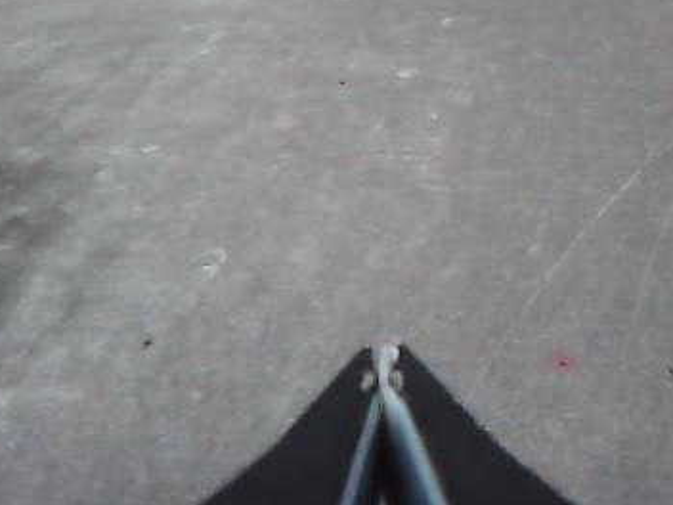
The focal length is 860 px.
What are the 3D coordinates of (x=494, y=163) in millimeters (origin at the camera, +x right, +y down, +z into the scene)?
(77, -43, 416)

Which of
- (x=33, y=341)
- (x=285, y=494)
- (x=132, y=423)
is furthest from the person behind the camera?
(x=33, y=341)

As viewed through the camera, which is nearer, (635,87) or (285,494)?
(285,494)

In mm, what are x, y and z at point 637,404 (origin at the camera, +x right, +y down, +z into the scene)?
(98, 50, 280)

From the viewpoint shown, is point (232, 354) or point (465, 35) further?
point (465, 35)

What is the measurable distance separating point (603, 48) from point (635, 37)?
0.025 meters

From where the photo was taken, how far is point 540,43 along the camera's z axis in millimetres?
525

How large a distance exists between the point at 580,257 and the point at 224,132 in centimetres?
22.3

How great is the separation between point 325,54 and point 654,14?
21.4 cm

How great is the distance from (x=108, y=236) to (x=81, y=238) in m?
0.013

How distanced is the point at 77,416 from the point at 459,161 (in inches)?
8.35

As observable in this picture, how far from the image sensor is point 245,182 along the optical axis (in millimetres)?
434

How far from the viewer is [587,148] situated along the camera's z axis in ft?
1.361

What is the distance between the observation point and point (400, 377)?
4.67 inches

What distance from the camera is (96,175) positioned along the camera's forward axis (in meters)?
0.464

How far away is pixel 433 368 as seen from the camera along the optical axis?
309mm

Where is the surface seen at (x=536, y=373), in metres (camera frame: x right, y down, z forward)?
(0.069, 0.042, 0.298)

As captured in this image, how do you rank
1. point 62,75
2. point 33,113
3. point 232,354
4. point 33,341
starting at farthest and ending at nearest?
point 62,75 > point 33,113 > point 33,341 > point 232,354

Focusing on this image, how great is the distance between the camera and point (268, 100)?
1.673 ft

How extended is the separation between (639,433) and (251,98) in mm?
322

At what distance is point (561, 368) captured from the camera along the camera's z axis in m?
0.299

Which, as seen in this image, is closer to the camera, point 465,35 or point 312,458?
point 312,458

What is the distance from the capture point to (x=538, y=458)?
27.0 cm
